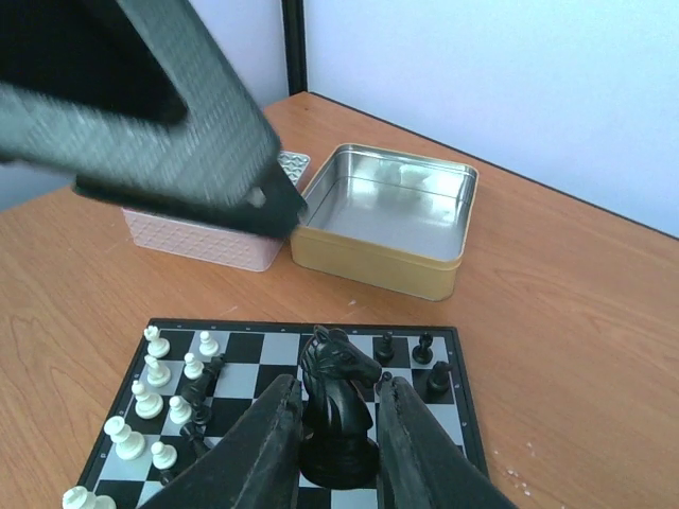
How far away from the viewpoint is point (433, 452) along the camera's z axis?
0.06 metres

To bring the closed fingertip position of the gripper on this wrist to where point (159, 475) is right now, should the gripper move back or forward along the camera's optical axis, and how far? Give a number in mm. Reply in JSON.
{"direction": "forward", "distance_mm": 187}

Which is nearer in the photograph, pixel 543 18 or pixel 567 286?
pixel 567 286

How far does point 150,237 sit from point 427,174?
1.123 ft

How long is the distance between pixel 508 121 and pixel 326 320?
41.7 cm

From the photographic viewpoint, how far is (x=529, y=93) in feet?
1.85

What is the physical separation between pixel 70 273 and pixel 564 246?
560 mm

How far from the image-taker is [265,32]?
0.75 meters

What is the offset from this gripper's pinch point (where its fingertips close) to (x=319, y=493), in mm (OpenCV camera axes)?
(-14, 130, 182)

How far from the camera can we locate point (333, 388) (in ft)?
0.29

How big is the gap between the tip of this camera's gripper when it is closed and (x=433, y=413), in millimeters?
254

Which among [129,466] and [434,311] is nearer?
[129,466]

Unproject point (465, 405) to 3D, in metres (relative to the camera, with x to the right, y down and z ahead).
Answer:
(0.099, 0.121, 0.326)

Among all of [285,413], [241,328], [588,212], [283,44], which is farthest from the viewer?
[283,44]

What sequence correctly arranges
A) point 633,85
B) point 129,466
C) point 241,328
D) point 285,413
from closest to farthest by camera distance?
point 285,413 → point 129,466 → point 241,328 → point 633,85

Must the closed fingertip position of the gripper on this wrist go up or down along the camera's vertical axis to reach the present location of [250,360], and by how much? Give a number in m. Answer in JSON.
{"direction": "down", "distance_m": 0.059}

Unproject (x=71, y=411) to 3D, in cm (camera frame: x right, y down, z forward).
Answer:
(-21.6, 12.9, 33.2)

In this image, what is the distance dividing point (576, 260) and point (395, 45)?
0.43m

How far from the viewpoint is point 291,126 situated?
70.2 centimetres

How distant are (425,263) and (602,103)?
0.34 metres

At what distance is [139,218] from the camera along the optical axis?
1.460 ft

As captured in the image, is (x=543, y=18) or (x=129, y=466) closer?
(x=129, y=466)

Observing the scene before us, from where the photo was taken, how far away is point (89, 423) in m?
0.33

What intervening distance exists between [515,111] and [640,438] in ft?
1.44

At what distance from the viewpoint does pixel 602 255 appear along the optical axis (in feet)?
1.57

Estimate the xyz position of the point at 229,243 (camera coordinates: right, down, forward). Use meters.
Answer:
(-0.114, -0.009, 0.432)

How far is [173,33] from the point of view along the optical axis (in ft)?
0.24
